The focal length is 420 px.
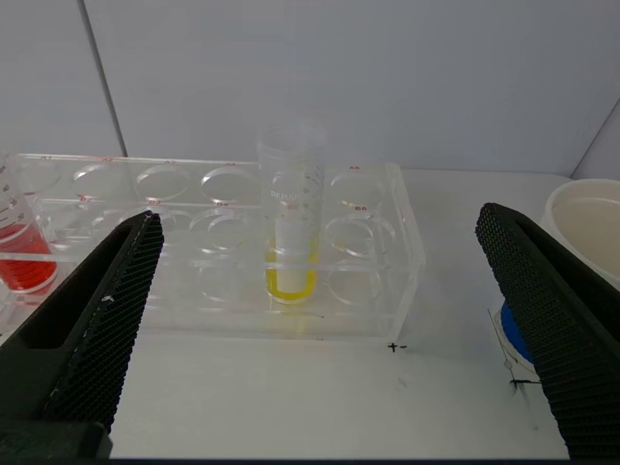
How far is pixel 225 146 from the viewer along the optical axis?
0.355m

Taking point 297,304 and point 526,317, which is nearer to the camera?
point 526,317

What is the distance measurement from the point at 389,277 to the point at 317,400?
7.7 centimetres

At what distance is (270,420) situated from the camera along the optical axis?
8.35 inches

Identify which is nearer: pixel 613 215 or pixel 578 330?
pixel 578 330

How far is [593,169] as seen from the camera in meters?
0.369

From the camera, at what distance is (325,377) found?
231 millimetres

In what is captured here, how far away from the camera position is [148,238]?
11.4 centimetres

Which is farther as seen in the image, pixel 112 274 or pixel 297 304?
pixel 297 304

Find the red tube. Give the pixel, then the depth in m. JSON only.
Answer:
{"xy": [0, 212], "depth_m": 0.188}

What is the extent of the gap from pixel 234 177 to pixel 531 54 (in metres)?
0.235

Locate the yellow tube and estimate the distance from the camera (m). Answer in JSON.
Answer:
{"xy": [291, 219], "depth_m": 0.190}

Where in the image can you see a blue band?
(515, 330)

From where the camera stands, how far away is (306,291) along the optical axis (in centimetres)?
22.5

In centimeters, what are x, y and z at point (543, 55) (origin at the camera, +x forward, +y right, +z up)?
(31.3, 16.8, 12.8)

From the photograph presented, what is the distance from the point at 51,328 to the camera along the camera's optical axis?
3.18 inches

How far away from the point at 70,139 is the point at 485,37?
13.16 inches

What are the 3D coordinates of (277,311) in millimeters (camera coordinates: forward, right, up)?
(248, -20, -47)

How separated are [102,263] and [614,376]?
106mm

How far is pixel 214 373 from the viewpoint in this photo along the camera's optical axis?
0.227 m
